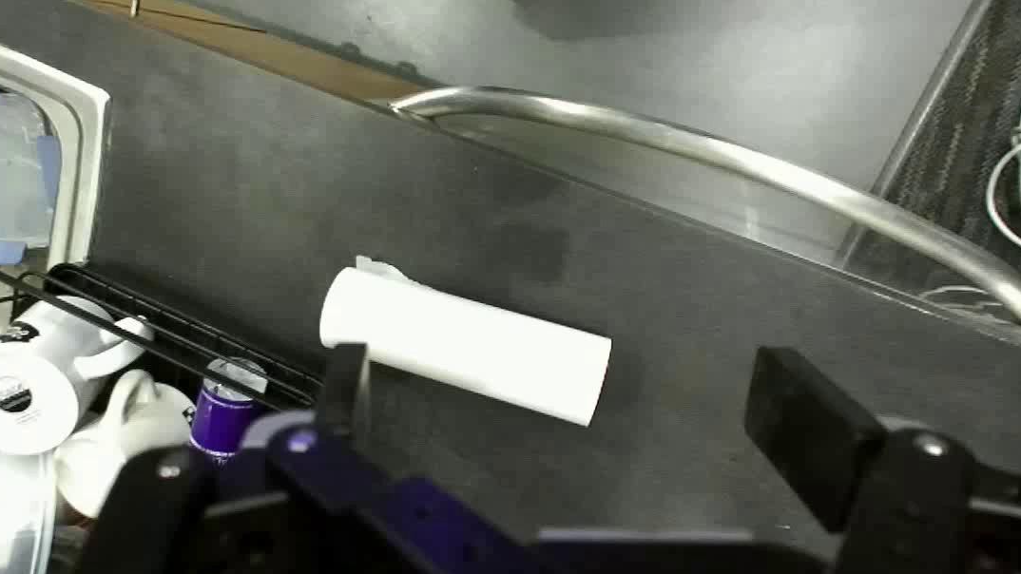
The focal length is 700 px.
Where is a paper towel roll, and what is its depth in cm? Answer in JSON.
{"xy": [471, 342], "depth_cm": 50.5}
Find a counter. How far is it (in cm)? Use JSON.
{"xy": [223, 172], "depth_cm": 58.7}
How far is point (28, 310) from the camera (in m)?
0.568
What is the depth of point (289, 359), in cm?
59.9
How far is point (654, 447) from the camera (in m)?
0.544
